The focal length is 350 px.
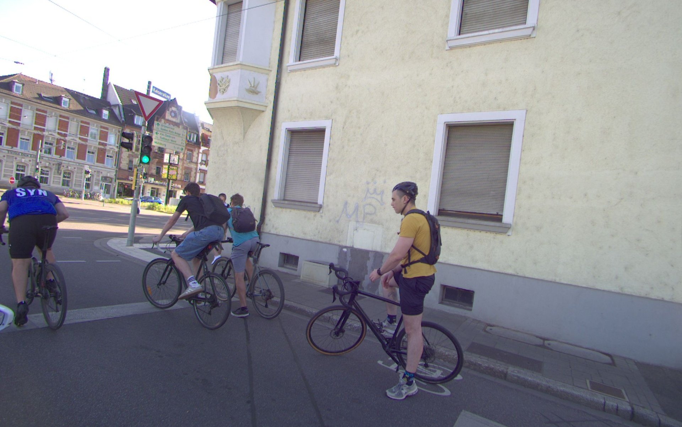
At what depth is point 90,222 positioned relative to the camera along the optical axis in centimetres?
1563

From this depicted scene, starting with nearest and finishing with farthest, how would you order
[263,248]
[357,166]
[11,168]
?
[263,248]
[357,166]
[11,168]

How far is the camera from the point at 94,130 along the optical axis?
51632 millimetres

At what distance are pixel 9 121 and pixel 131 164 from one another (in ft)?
50.4

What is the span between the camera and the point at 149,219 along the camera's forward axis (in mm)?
22643

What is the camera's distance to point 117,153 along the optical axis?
2137 inches

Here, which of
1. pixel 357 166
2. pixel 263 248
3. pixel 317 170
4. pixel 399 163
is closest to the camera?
pixel 263 248

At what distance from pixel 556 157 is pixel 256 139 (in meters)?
6.92

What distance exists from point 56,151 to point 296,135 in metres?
54.9

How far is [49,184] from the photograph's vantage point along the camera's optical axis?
156 ft

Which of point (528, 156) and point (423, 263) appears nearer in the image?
point (423, 263)

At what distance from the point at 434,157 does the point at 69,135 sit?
194 ft

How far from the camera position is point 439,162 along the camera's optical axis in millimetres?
6773

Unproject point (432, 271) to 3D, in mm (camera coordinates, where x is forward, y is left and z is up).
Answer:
(3298, -844, -436)

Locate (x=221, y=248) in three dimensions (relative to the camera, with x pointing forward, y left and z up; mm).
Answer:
(4460, 1541, -317)

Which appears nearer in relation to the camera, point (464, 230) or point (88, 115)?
point (464, 230)

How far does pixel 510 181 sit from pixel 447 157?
127 cm

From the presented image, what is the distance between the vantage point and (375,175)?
294 inches

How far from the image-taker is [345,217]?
7.83 m

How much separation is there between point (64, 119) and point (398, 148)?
191 feet

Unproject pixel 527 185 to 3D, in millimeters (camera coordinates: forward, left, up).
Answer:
(5982, -3150, 622)

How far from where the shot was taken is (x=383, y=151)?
24.3ft

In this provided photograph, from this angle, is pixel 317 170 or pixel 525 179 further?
pixel 317 170
